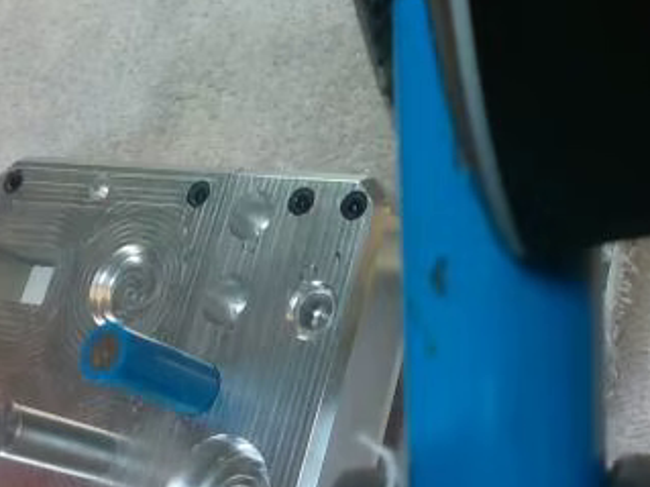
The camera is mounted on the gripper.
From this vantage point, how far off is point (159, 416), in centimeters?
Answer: 41.4 cm.
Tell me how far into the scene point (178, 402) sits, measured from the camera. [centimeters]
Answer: 39.4 cm.
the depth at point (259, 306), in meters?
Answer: 0.408 m.
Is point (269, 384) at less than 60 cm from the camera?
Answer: Yes.
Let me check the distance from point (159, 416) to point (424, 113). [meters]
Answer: 0.337 m.
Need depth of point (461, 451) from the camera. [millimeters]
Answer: 83 mm.
